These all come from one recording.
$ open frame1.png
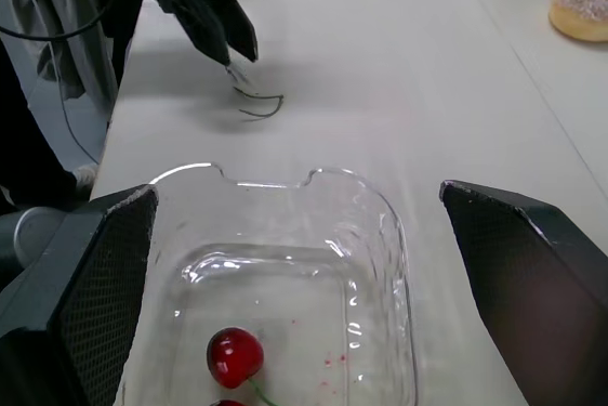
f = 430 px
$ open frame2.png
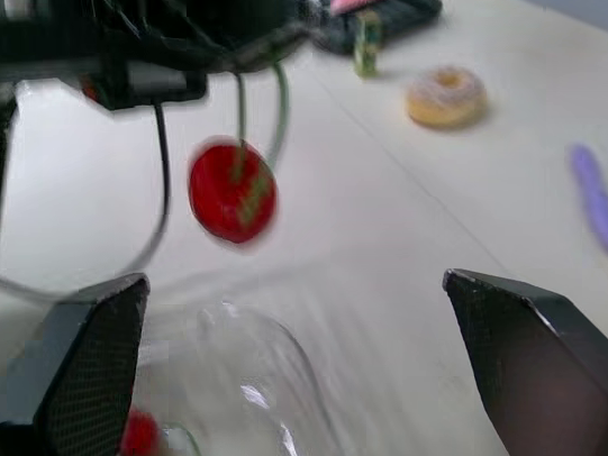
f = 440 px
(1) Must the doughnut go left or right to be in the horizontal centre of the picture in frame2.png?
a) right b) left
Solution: b
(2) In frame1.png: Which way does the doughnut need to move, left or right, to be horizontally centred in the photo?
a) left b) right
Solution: a
